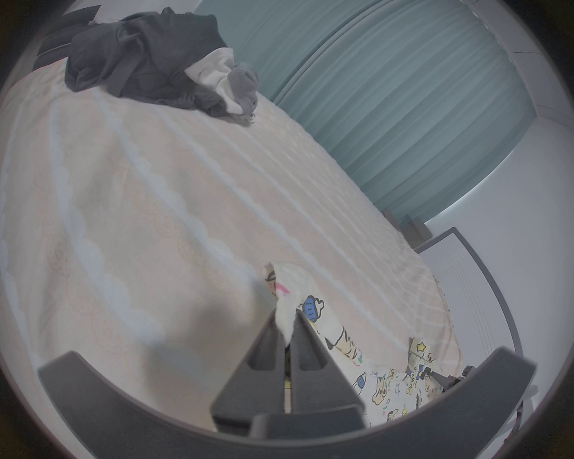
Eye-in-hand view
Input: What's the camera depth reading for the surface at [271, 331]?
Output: Maybe 6.8 cm.
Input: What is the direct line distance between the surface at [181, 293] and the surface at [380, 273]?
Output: Best guess: 40.4 cm.
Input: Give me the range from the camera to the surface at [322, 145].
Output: It's roughly 115.6 cm from the lens.
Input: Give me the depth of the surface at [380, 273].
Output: Depth: 34.2 cm.
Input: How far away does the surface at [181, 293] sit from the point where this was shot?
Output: I'd say 8.5 cm.
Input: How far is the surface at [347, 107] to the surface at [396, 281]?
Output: 120.6 cm or so.
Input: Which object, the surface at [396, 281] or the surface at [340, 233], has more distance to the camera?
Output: the surface at [396, 281]
